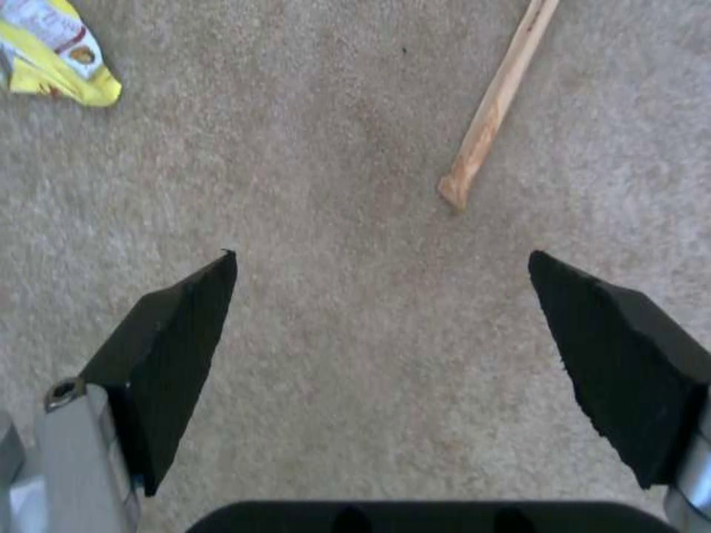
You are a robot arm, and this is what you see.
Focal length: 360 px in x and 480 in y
Query: i need the depth for the wooden stick at 497,103
Result: About 10.1 inches.
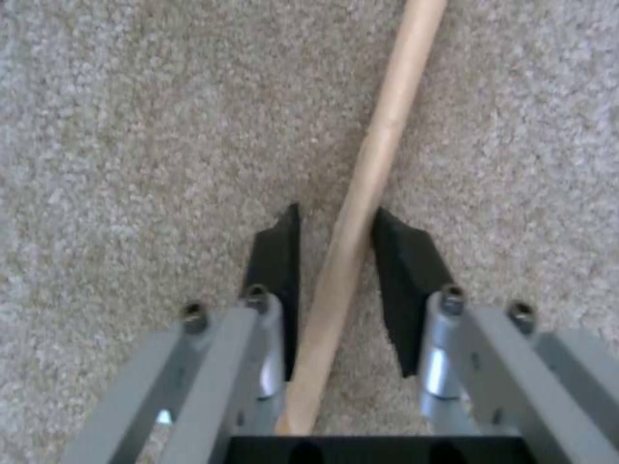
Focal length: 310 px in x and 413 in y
Query: i need the depth for the wooden stick at 360,186
Result: About 5.3 inches.
